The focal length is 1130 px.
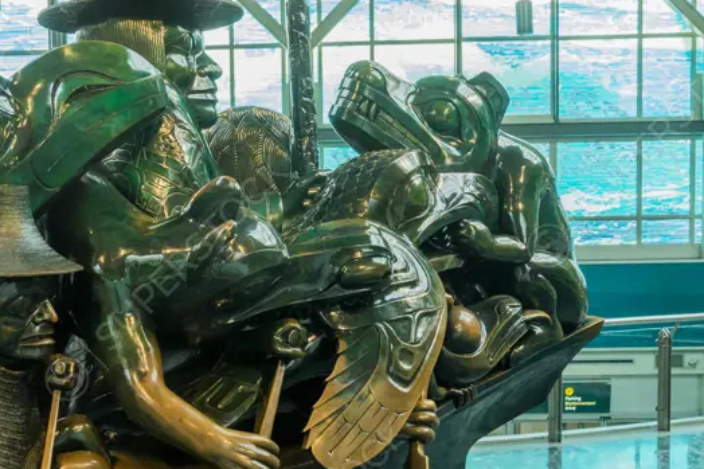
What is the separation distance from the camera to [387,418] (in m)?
2.87

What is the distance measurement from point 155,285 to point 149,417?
329 millimetres

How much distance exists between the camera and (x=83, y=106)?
8.90 ft

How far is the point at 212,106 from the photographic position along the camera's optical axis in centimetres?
381

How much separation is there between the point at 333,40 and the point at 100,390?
15.1 m

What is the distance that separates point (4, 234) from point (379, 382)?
992mm

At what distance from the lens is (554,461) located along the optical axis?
5389mm

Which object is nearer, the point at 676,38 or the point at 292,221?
the point at 292,221

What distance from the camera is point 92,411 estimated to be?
292 cm

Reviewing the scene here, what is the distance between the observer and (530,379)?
4.03m

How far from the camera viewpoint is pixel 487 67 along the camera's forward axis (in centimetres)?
1772

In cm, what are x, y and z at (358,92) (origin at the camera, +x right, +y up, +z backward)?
(2, 47, -380)

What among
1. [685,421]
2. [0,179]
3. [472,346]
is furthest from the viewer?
[685,421]

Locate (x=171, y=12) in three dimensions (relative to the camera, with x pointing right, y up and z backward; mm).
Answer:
(-598, 729, -3764)

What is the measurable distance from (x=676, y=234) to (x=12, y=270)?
55.2ft

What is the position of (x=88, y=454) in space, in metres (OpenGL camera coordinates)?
(-0.64, -0.54, -2.70)

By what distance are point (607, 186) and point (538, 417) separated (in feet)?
39.5

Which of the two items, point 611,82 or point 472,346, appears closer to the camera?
point 472,346

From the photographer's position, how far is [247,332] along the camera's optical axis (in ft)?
9.90

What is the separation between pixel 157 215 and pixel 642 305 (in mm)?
15302

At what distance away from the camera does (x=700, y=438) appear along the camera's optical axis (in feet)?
19.6

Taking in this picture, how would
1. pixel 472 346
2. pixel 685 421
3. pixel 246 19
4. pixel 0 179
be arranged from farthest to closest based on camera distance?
1. pixel 246 19
2. pixel 685 421
3. pixel 472 346
4. pixel 0 179

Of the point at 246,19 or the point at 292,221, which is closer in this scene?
the point at 292,221
